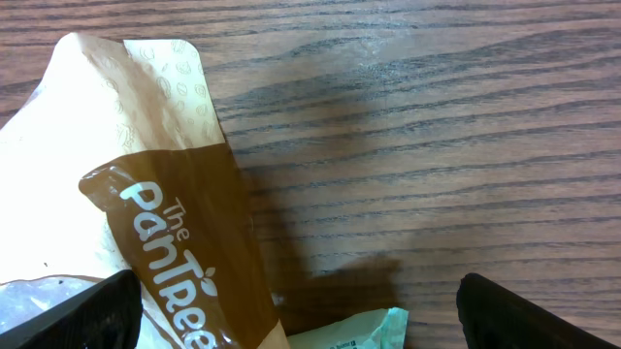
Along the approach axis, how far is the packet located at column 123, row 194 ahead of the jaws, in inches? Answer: About 0.3 inches.
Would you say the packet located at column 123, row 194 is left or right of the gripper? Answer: That's left.
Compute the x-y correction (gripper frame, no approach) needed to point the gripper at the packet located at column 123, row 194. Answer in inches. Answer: You'd move 2.1 inches left and 1.1 inches up.
